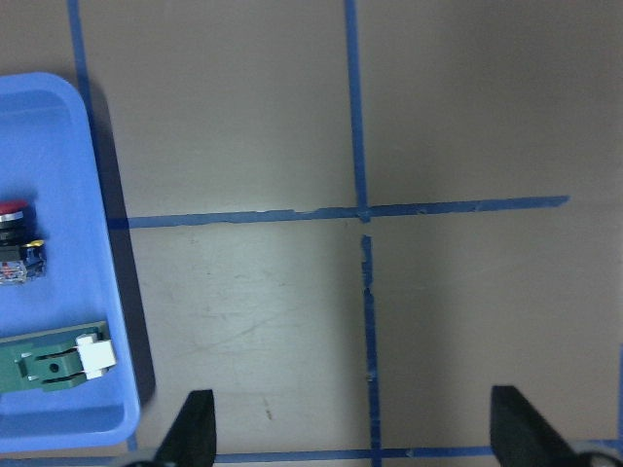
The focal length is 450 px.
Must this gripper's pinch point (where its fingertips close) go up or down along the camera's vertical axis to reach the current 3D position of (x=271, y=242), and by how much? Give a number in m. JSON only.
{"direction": "up", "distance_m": 0.050}

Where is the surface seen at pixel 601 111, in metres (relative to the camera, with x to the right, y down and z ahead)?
(0.253, -0.109, 0.397)

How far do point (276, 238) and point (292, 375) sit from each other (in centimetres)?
13.4

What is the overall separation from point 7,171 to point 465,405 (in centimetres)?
48.3

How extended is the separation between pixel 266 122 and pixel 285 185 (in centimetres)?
5.8

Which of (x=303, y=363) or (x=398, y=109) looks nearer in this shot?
(x=398, y=109)

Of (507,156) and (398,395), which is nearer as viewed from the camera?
(507,156)

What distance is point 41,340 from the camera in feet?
1.330

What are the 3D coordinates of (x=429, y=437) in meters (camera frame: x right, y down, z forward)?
(0.114, 0.199, 0.445)

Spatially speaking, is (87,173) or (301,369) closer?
(87,173)

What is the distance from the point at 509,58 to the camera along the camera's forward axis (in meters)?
0.391

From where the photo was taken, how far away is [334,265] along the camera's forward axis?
0.420 m

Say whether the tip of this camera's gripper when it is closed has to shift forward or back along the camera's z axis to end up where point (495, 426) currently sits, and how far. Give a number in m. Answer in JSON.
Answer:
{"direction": "back", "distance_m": 0.019}

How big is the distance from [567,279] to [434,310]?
125 millimetres

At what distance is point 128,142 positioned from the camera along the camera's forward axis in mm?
406

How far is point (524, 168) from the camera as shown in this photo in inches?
15.93

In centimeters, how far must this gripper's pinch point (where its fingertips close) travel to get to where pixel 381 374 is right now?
29.0

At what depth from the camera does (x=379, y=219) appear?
1.355 feet

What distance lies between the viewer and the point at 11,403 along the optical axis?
442 mm

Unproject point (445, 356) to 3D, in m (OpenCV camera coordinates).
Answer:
(0.125, 0.116, 0.432)

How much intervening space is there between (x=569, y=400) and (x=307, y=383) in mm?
256

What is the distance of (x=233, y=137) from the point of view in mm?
404

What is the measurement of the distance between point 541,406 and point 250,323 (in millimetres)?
294

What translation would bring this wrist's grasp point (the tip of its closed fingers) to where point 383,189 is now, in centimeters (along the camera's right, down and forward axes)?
(5.0, -9.9, 24.9)

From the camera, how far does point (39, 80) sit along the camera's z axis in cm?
36.9
